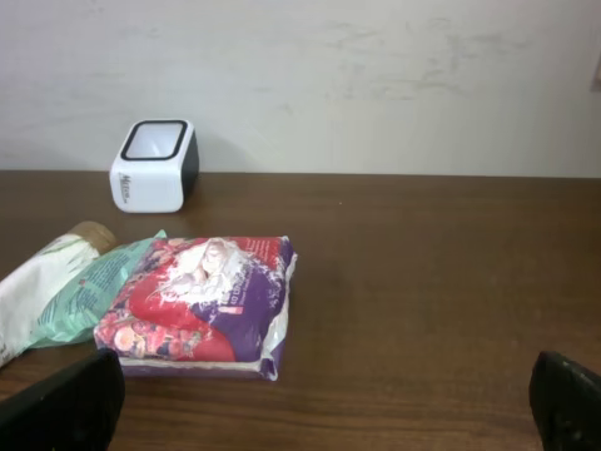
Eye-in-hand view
How do the point at column 443, row 239 and the point at column 78, row 305 compare, which is closer to the camera? the point at column 78, row 305
The point at column 262, row 292 — depth? Round it. approximately 12 inches
Need depth of the point at column 242, row 145 from the camera. Round it. approximately 25 inches
From this vantage point, how far off is the point at column 144, row 383? Round it. approximately 12 inches
Of the point at column 502, row 55 and the point at column 402, row 404, which lies nearer to the camera? the point at column 402, row 404
Between the point at column 402, row 404 and the point at column 443, row 239, what's the distance? Round it. approximately 9 inches
